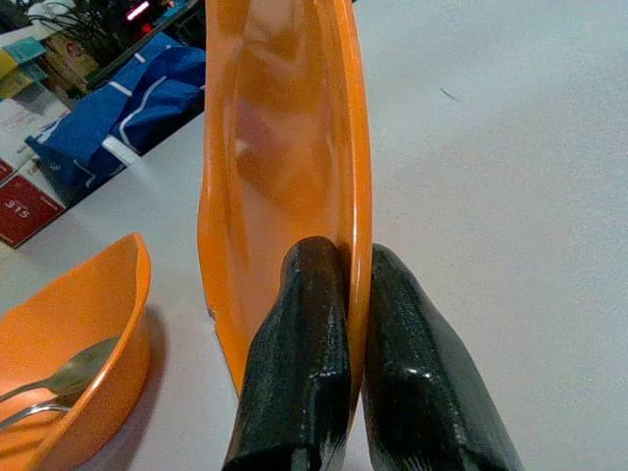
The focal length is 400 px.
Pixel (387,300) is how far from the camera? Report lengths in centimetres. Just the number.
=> 6.9
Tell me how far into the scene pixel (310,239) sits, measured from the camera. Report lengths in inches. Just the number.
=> 3.4
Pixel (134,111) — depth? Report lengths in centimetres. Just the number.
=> 71.6
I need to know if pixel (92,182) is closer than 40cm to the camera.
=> Nope.
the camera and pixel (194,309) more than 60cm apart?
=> Nope.
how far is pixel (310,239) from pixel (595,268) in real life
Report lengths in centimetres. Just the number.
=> 13.3
